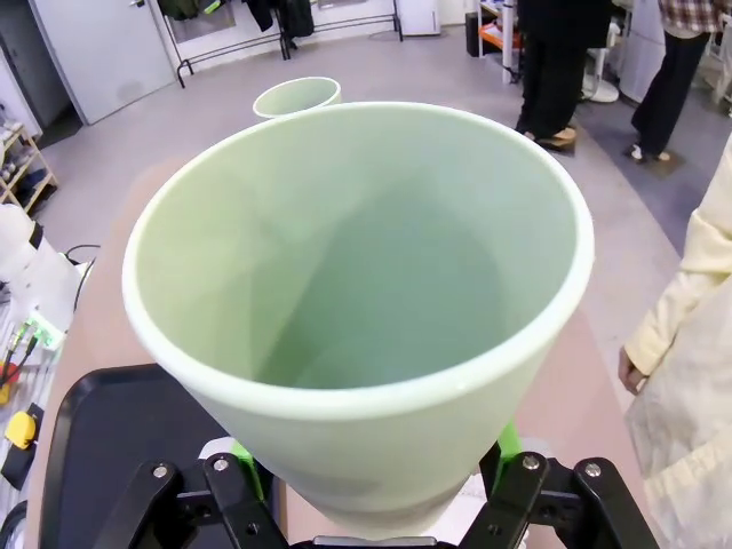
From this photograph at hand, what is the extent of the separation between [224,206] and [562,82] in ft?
6.734

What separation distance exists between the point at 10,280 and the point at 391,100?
2361mm

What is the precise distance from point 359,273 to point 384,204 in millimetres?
27

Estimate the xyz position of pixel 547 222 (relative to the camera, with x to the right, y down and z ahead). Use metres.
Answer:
(0.037, -0.014, 0.080)

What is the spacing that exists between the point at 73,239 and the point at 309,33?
248.3 centimetres

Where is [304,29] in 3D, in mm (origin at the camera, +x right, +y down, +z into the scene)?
(-540, -2189, 3013)

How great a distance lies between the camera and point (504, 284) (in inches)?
4.08

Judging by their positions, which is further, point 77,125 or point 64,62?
point 77,125

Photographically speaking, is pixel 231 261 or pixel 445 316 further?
pixel 445 316

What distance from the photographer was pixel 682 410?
35.5cm

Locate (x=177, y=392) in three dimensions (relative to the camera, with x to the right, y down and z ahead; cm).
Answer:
(-18.3, 10.1, 36.1)

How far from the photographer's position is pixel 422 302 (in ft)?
0.448

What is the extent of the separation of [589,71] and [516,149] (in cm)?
303.0

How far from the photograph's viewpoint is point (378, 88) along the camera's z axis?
2549mm

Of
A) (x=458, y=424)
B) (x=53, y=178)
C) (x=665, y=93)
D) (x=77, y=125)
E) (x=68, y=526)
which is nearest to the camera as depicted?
(x=458, y=424)

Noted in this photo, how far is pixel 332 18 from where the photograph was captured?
123.56 inches

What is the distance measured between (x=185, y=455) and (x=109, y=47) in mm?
4138

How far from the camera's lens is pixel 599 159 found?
184.8 cm

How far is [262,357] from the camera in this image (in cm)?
12.7

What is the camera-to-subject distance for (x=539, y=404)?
311 millimetres

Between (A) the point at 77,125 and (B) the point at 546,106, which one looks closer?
(B) the point at 546,106

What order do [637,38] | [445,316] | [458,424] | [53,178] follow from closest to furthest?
1. [458,424]
2. [445,316]
3. [637,38]
4. [53,178]

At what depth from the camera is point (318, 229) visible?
0.401 feet
